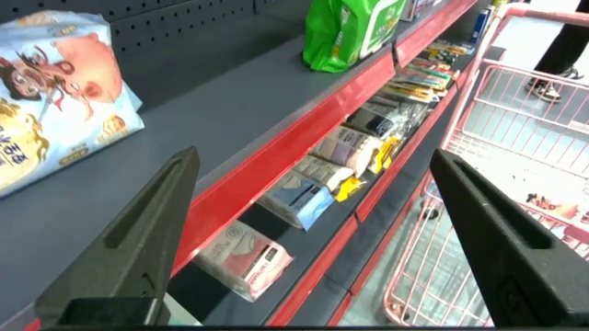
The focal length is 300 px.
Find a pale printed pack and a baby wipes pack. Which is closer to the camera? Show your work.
Pale printed pack: at (242, 258), depth ≈ 64.1 cm
Baby wipes pack: at (297, 199), depth ≈ 75.1 cm
Depths: 64.1 < 75.1
Closer to the camera: pale printed pack
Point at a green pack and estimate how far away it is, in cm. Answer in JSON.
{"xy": [351, 24], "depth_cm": 37.1}
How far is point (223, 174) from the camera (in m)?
0.274
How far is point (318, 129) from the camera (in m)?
0.362
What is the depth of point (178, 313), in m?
0.521
